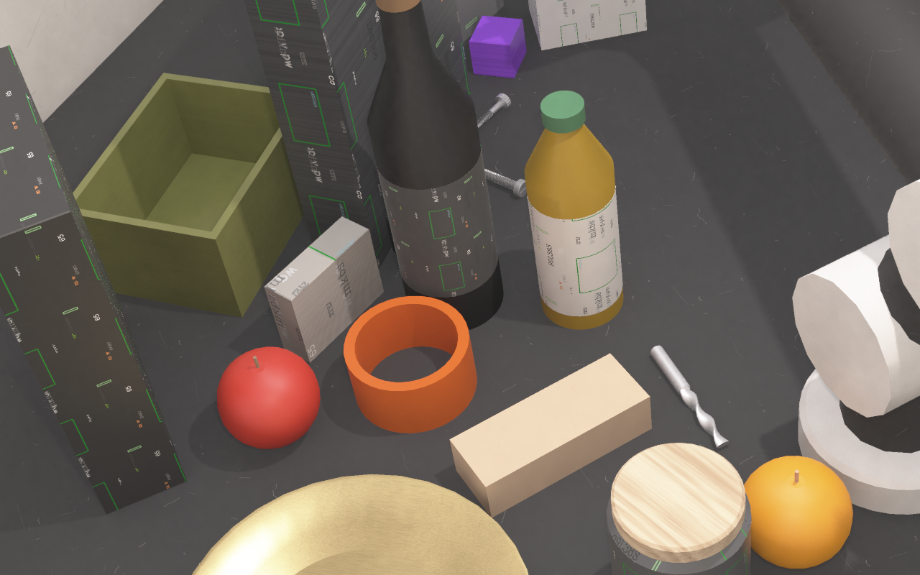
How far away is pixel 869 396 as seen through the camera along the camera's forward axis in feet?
3.016

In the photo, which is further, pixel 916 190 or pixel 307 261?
pixel 307 261

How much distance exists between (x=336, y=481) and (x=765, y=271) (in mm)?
371

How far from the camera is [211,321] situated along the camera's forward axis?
1.198 meters

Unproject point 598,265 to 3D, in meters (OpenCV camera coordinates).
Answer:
(0.101, -0.016, 1.096)

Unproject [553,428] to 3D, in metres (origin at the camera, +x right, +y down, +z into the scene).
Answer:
(0.064, 0.097, 1.033)

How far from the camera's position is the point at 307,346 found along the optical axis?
1.142m

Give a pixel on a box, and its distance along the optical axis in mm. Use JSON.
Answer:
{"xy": [73, 315], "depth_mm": 947}

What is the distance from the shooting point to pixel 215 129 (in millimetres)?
1308

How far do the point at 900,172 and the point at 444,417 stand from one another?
15.15 inches

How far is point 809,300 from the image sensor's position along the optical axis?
0.938 meters

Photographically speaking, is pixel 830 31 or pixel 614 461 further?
pixel 614 461

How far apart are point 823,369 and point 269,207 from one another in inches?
18.60

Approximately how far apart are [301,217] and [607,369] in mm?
334

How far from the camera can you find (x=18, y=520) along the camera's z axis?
1.083 m

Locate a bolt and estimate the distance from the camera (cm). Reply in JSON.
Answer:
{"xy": [500, 104], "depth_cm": 132.5}

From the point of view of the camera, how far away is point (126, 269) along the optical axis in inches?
47.43

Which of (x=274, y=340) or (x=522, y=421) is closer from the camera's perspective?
(x=522, y=421)

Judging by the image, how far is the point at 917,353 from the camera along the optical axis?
887mm
